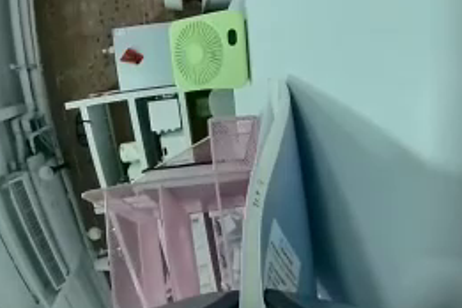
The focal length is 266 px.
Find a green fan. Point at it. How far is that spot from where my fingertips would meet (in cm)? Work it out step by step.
Where the fingertips would meet: at (237, 288), depth ≈ 10.7 cm
Green fan: at (208, 52), depth ≈ 44.4 cm
Ahead = object depth - fingertip depth = 44.4 - 10.7 = 33.7 cm
Right of the fingertips ≈ -7.3 cm
Down from the fingertips ≈ -24.7 cm
Distance = sqrt(ahead^2 + right^2 + down^2) = sqrt(33.7^2 + (-7.3)^2 + (-24.7)^2) = 42.4 cm
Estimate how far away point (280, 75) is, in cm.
28.1
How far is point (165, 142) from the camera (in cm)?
228.3
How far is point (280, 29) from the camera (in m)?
0.26
